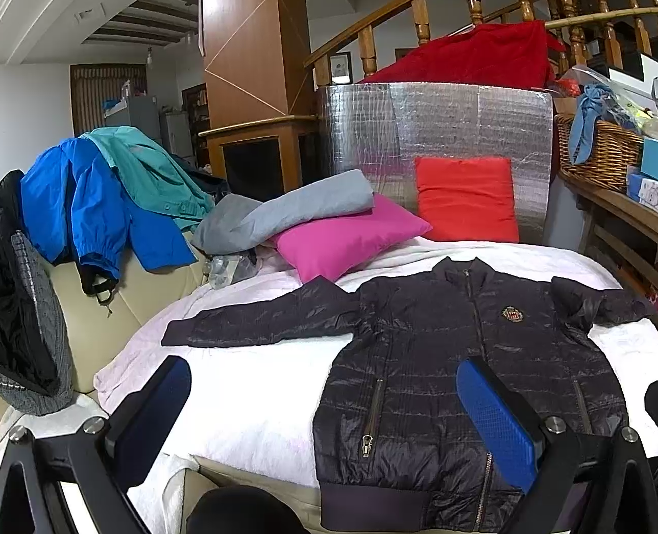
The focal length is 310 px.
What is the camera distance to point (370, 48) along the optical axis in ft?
3.629

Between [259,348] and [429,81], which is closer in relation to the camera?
[259,348]

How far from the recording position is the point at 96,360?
20.48 inches

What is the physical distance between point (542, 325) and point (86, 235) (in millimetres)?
942

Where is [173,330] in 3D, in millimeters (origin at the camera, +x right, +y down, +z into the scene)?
(-350, 144, 636)

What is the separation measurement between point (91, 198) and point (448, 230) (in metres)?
1.084

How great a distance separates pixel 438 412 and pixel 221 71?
4.431 feet

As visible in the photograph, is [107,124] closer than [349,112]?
No

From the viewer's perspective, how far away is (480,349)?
0.481 metres

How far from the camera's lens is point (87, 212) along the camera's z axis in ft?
1.693

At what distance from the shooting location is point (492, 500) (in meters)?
0.273

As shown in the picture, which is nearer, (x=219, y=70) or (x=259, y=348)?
(x=259, y=348)

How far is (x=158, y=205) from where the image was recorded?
780mm

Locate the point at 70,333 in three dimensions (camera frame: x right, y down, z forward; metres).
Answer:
(-0.538, 0.140, 0.479)

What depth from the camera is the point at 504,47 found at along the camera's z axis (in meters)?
0.889

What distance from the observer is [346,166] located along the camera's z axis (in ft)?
4.353

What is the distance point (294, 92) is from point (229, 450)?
121.8cm

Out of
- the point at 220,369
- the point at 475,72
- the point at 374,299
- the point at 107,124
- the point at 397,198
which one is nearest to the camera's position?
the point at 220,369

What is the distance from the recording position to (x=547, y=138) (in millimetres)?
959

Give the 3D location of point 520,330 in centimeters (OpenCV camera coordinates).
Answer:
(36.7, 12.1, 51.3)

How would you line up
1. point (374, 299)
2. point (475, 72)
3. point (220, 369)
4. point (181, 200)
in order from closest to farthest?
point (220, 369)
point (374, 299)
point (181, 200)
point (475, 72)

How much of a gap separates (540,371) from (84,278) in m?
0.883

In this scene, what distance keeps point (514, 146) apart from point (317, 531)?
53.45 inches
